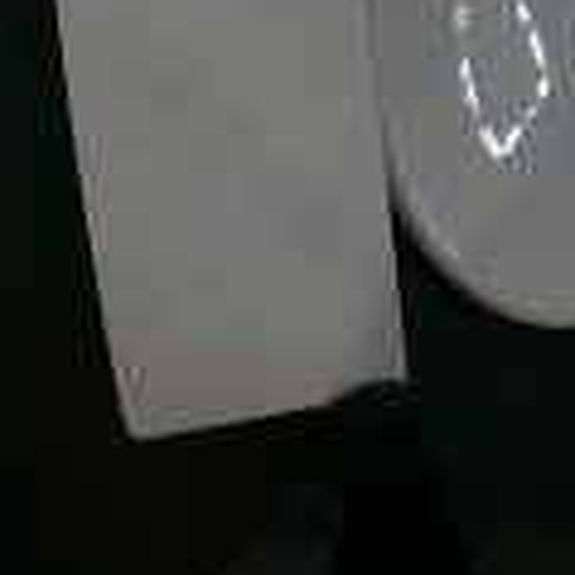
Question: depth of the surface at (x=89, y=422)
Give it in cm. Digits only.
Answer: 15.7

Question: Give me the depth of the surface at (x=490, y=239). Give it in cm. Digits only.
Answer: 15.1

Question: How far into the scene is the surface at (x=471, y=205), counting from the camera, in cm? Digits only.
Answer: 15.0

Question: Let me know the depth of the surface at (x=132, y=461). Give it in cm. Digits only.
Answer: 15.8

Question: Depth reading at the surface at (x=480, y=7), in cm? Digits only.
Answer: 14.8

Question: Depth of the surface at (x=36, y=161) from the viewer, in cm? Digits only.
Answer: 15.2

